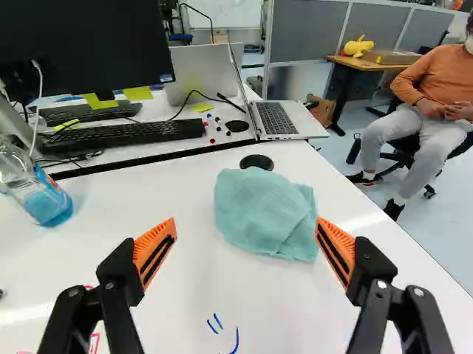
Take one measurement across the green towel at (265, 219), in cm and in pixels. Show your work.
True span ≈ 14.8 cm
Opposite edges: (260, 254), (274, 173)
Apparent span = sqrt((274 - 260)^2 + (254 - 173)^2) = 82 px
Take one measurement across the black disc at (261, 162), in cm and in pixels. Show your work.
True span ≈ 8.9 cm
Opposite edges: (240, 161), (273, 163)
Apparent span = sqrt((273 - 240)^2 + (163 - 161)^2) = 33 px
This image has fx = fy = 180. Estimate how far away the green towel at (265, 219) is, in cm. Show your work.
Depth = focal length * true span / apparent span = 180 * 14.8 / 82 = 32.5 cm
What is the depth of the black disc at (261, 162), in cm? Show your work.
Depth = focal length * true span / apparent span = 180 * 8.9 / 33 = 48.5 cm
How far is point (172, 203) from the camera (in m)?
0.375
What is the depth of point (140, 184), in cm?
41.6
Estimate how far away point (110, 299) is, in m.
0.096
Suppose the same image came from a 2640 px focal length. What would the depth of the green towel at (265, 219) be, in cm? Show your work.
Depth = focal length * true span / apparent span = 2640 * 14.8 / 82 = 476.5 cm
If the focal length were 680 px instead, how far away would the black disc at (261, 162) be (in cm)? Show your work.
Depth = focal length * true span / apparent span = 680 * 8.9 / 33 = 183.4 cm
